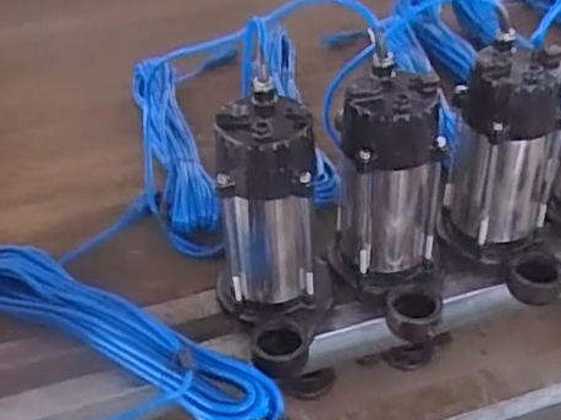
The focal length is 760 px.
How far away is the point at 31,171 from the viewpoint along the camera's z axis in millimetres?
980

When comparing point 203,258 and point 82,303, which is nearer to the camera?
point 82,303

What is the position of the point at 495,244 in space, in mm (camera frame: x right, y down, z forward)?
(228, 37, 814)

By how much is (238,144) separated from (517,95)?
0.271 meters

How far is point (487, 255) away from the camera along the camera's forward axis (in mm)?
810

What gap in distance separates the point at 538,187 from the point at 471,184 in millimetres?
69

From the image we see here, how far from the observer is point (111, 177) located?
980mm

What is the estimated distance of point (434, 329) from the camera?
765mm

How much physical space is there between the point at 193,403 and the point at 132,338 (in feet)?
0.332

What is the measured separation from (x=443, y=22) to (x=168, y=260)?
1.961ft

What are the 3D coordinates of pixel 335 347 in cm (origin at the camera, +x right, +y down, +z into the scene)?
(5.7, 14.4, 80.0)

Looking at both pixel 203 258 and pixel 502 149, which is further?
pixel 203 258

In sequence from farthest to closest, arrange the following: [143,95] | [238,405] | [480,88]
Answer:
[143,95], [480,88], [238,405]

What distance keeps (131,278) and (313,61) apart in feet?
1.541

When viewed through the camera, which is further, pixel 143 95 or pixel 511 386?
pixel 143 95

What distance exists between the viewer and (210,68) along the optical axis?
1154mm

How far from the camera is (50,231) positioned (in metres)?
0.890

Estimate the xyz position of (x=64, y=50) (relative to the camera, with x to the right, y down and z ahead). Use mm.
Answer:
(-369, -272, 1297)

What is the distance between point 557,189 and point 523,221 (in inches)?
2.81

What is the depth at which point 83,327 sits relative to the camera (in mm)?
772

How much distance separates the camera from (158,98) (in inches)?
40.84

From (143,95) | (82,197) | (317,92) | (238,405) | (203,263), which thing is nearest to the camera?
(238,405)

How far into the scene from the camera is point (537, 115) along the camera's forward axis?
719mm
